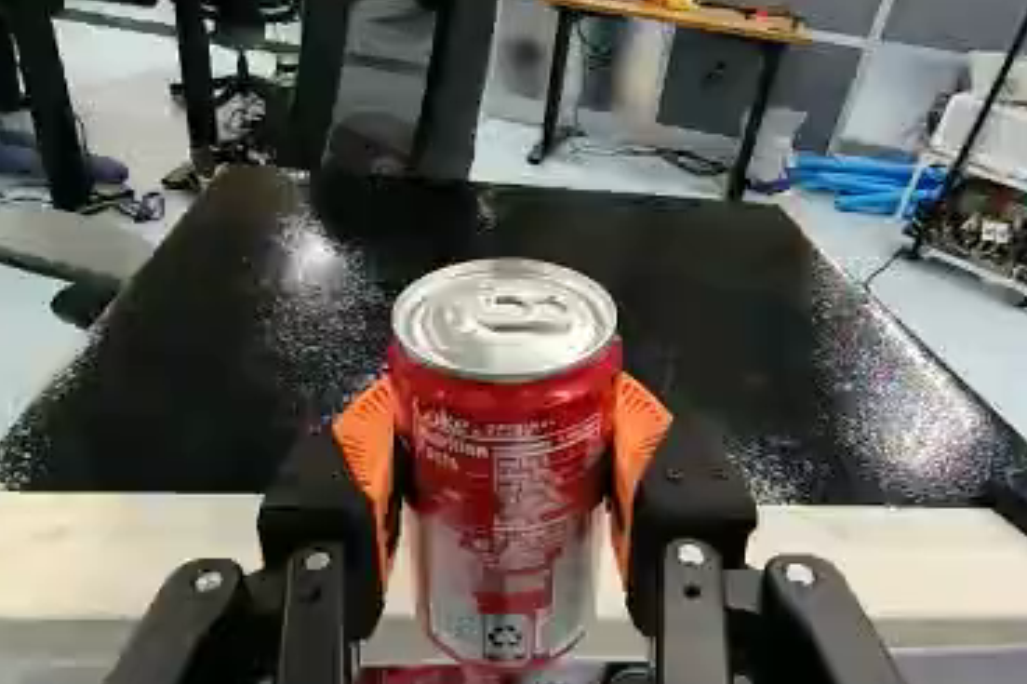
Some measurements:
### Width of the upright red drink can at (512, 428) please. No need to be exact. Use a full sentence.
The width of the upright red drink can at (512, 428) is 0.04m.

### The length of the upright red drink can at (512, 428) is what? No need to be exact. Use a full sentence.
Measured along its longest side, the upright red drink can at (512, 428) is about 0.11m.

